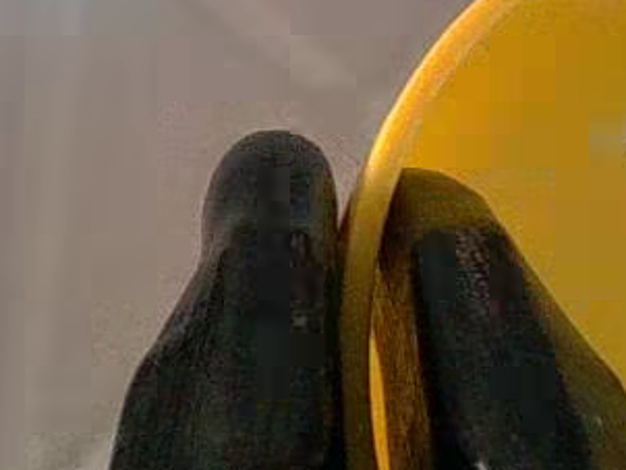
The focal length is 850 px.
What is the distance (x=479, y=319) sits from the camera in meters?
0.069

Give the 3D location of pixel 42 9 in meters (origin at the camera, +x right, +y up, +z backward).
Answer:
(-0.061, 0.050, -0.182)

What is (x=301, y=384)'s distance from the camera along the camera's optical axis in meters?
0.064

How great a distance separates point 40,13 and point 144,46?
0.025 m

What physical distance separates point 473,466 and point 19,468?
4.03 inches

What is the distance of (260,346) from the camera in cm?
6.5

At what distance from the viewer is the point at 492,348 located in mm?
67

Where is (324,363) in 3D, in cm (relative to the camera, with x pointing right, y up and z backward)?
(0.1, -1.0, -6.6)

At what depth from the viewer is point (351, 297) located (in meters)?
0.084

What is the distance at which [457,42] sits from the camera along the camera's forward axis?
9.1cm

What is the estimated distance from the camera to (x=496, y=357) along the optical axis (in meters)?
0.066

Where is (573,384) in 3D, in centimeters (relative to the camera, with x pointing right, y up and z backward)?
(2.0, -1.1, -6.5)

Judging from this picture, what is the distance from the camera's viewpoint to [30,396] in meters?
0.147

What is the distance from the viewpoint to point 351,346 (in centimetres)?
8.3

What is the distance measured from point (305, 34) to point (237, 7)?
0.017 meters
